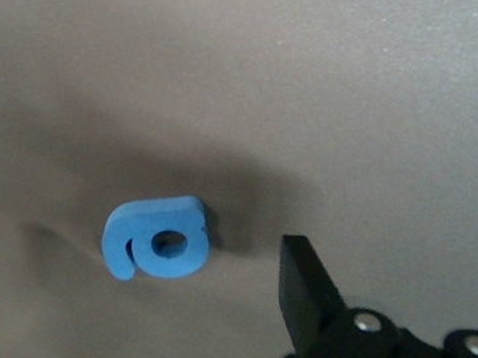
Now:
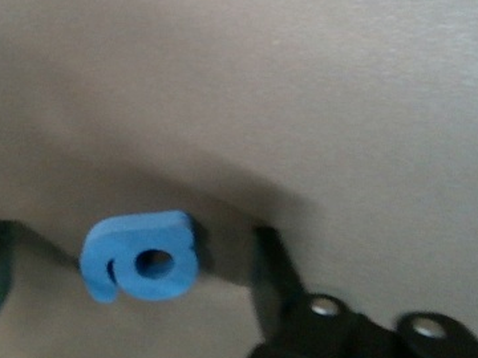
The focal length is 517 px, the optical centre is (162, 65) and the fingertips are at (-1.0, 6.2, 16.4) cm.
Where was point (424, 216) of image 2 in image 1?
[416, 203]
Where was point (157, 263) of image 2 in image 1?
[172, 243]
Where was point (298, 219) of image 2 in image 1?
[300, 203]
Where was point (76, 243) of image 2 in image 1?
[96, 225]
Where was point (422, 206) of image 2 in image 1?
[415, 193]
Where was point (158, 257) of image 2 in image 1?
[173, 238]
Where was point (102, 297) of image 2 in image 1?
[122, 274]
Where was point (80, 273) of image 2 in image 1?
[101, 252]
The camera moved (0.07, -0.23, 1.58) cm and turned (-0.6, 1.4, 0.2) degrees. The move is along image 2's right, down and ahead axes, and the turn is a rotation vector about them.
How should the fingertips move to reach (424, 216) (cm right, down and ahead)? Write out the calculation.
Same point in image 1: (416, 203)
Lens distortion: small
With the camera's turn undone = (416, 203) rotated by (0.6, -1.4, -0.2) degrees = (400, 195)
Disparity in x = 400 - 424 = -24 px
Pixels from centre = 400 - 162 = 238 px
Depth = (focal length × move right - pixels from centre × move ahead) / disparity = (517 × 0.07 - 238 × 1.58) / (-24) = (36.19 - 376.04) / (-24) = -339.85 / (-24) = 14.2 cm
Right of the camera = (x - centre x) × depth / focal length = (424 - 162) × 14.2 / 517 = 7.2 cm
Down from the camera = (y - centre y) × depth / focal length = (216 - 65) × 14.2 / 517 = 4.1 cm
From the fingertips = (right, down, depth) - fingertips = (7.2, 4.1, 14.2) - (-1.0, 6.2, 16.4) = (8.2, -2.1, -2.2) cm
Between the fingers? no
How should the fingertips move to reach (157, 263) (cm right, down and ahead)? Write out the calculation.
Same point in image 1: (172, 243)
Lens distortion: small
With the camera's turn undone = (172, 243) rotated by (0.6, -1.4, -0.2) degrees = (160, 237)
Disparity in y = 237 - 263 = -26 px
Pixels from centre = 237 - 65 = 172 px
Depth = (focal length × move down - pixels from centre × move ahead) / disparity = (517 × (-0.23) - 172 × 1.58) / (-26) = (-118.91 - 271.76) / (-26) = -390.67 / (-26) = 15.0 cm
Right of the camera = (x - centre x) × depth / focal length = (157 - 162) × 15.0 / 517 = -0.1 cm
Down from the camera = (y - centre y) × depth / focal length = (263 - 65) × 15.0 / 517 = 5.7 cm
From the fingertips = (right, down, depth) - fingertips = (-0.1, 5.7, 15.0) - (-1.0, 6.2, 16.4) = (0.9, -0.5, -1.4) cm
Between the fingers? yes
